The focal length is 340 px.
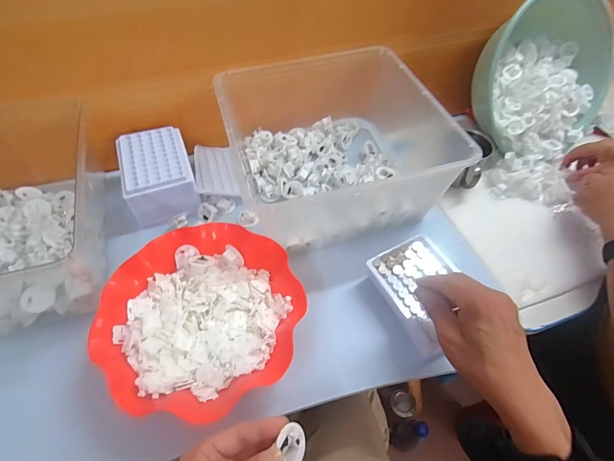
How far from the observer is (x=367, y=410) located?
0.496 meters

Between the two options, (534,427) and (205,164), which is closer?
(534,427)

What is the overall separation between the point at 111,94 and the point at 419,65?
1.808ft

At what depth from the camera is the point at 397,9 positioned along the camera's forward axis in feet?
1.871

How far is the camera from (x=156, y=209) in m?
0.502

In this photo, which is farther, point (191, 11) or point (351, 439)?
point (191, 11)

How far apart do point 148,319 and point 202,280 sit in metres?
0.072

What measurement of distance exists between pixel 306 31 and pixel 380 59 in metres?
0.132

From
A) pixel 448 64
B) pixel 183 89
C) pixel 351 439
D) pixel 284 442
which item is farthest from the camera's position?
pixel 448 64

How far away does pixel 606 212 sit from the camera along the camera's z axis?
0.509 meters

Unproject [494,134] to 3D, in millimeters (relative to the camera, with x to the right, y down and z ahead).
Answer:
(345, -176, 623)

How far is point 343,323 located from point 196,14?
0.500m

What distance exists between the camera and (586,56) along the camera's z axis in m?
0.654

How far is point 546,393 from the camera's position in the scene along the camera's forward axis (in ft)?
0.955

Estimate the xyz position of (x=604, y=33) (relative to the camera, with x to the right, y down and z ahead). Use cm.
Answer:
(53.7, -35.6, 61.1)

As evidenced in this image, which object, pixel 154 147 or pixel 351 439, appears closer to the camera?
pixel 351 439

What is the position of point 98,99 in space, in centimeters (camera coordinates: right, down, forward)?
(-31.4, -19.7, 51.0)

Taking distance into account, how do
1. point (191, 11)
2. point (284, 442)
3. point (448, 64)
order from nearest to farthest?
point (284, 442) < point (191, 11) < point (448, 64)

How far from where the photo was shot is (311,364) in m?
0.407

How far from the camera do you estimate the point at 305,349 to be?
1.363 ft

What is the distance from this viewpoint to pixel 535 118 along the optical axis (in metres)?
0.624

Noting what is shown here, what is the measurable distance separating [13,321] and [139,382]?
19.9cm

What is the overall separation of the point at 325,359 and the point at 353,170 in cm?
29.5
